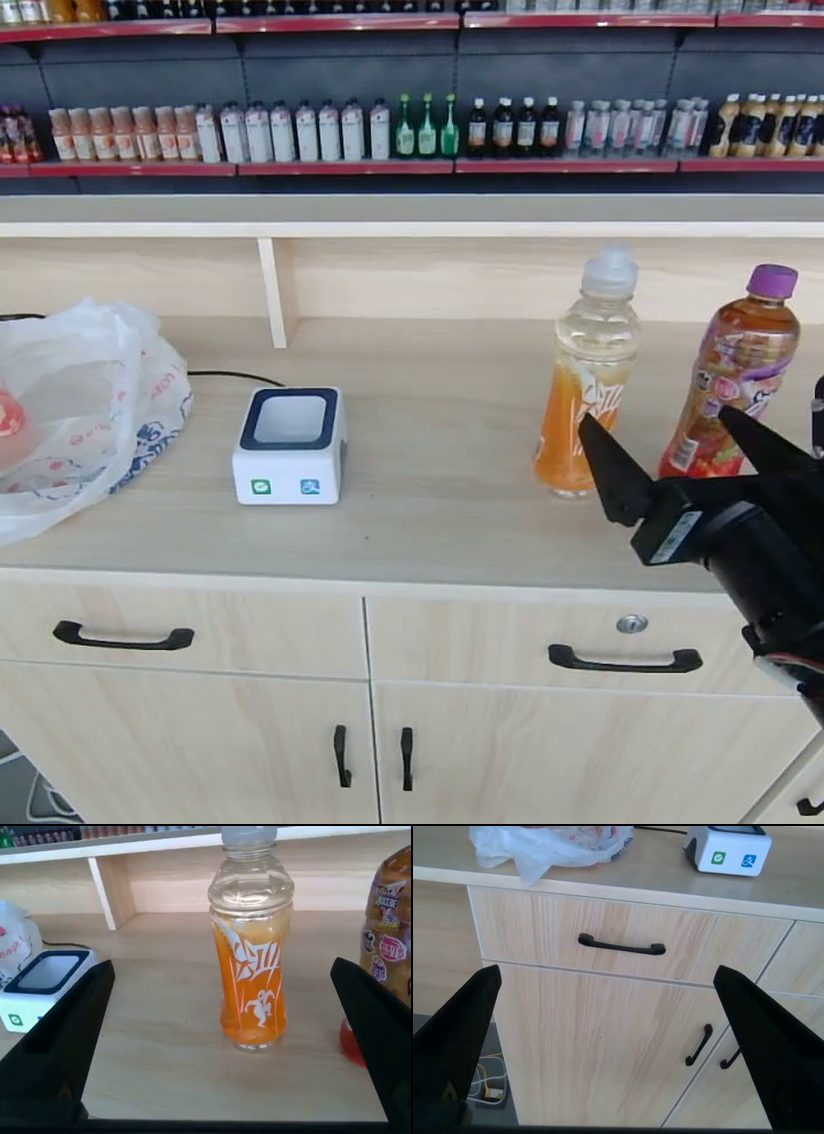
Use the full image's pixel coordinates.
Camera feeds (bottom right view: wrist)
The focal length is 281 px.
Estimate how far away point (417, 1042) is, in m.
0.082
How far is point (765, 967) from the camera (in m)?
0.419
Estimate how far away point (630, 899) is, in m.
0.362
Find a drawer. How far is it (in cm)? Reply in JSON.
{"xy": [572, 920], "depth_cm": 39.2}
